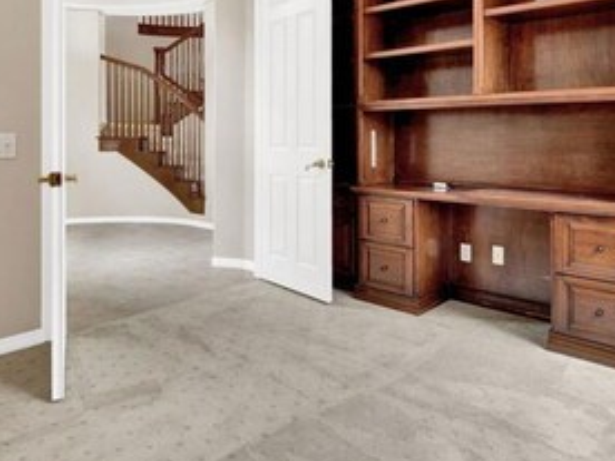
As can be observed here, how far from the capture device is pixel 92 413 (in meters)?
2.32

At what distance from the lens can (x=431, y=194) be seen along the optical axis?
11.1 feet

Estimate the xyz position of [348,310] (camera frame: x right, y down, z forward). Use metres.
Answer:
(0.27, 0.49, 3.59)

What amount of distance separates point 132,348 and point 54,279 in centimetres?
80

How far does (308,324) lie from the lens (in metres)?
3.34

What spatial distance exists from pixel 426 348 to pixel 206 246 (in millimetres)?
3389

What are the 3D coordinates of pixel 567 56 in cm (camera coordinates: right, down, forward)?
(156, -106, 307)

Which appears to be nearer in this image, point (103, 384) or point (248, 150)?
point (103, 384)

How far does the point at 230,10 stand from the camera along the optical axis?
4.57 metres

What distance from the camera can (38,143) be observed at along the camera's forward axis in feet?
9.59

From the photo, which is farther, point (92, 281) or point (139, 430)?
point (92, 281)

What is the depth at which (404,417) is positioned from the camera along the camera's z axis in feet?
7.45

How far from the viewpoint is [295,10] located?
368cm

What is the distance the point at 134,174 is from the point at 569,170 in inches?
239

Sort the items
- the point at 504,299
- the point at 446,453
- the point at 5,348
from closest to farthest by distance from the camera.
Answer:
the point at 446,453, the point at 5,348, the point at 504,299

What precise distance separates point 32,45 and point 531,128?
2.99 meters

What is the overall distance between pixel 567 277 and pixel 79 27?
292 inches

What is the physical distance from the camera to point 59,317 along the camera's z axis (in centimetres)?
234

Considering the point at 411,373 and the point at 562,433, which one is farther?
the point at 411,373

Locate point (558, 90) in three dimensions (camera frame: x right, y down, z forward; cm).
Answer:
(146, -83, 301)

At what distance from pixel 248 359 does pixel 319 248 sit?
1.14 m

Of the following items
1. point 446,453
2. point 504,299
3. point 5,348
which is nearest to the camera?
point 446,453

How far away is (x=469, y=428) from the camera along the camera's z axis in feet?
7.18
